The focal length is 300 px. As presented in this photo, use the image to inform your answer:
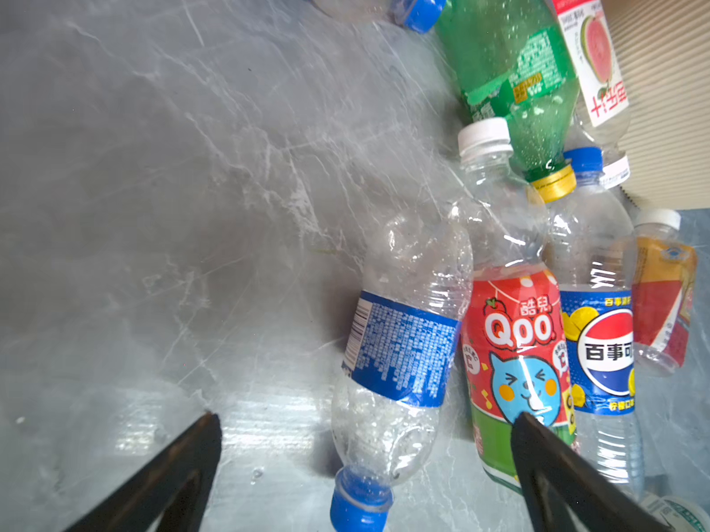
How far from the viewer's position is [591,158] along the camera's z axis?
0.668 ft

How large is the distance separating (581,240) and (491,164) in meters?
0.087

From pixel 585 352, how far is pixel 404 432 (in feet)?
0.469

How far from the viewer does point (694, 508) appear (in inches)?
10.46

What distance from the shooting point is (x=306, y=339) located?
17.9cm

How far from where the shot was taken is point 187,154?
0.517 feet

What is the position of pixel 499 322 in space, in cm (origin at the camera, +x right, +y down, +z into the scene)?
(8.3, 3.0, 16.8)

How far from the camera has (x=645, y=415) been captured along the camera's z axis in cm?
30.1

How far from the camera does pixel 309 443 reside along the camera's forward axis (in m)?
0.179

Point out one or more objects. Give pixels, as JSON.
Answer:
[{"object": "blue-label water bottle", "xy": [399, 350]}]

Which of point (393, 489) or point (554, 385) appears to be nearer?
point (554, 385)

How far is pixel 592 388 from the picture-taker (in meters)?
0.193

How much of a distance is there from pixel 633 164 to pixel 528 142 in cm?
16.1

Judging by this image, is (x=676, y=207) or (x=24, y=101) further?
(x=676, y=207)

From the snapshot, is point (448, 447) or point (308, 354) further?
point (448, 447)

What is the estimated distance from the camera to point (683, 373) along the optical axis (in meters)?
0.328

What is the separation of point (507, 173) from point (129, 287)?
0.217m

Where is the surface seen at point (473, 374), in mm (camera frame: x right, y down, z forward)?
(76, 65, 189)
